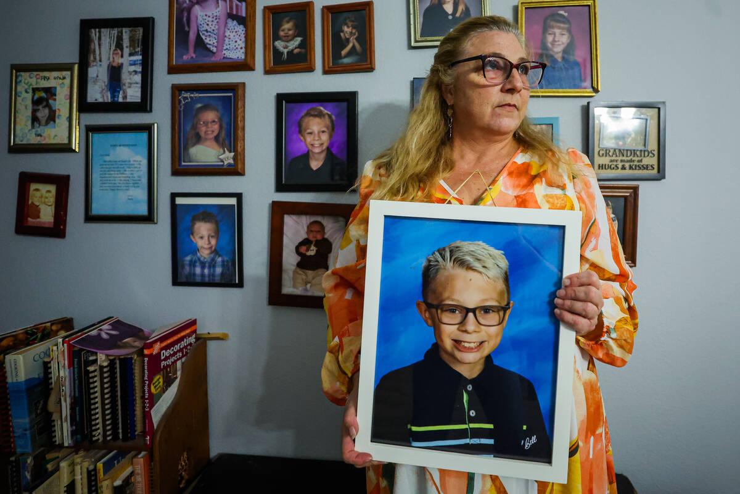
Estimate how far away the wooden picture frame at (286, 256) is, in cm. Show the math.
Endpoints: (310, 202), (310, 308)
Physical size ≈ 35.0 cm
Apparent size = 308 − 202 = 106 px
Focal length ≈ 380 px
Depth = focal length × physical size ÷ apparent size = 380 × 35.0 ÷ 106 = 125.5 cm
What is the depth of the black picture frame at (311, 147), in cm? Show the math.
Endpoints: (316, 92), (316, 191)
Physical size ≈ 32.3 cm
Apparent size = 191 − 92 = 99 px
Depth = focal length × physical size ÷ apparent size = 380 × 32.3 ÷ 99 = 124.0 cm
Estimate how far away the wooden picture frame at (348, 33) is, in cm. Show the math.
Endpoints: (348, 3), (348, 72)
Physical size ≈ 22.1 cm
Apparent size = 72 − 3 = 69 px
Depth = focal length × physical size ÷ apparent size = 380 × 22.1 ÷ 69 = 121.7 cm
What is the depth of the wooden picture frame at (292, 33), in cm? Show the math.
Endpoints: (290, 3), (290, 72)
Physical size ≈ 22.5 cm
Apparent size = 72 − 3 = 69 px
Depth = focal length × physical size ÷ apparent size = 380 × 22.5 ÷ 69 = 123.9 cm
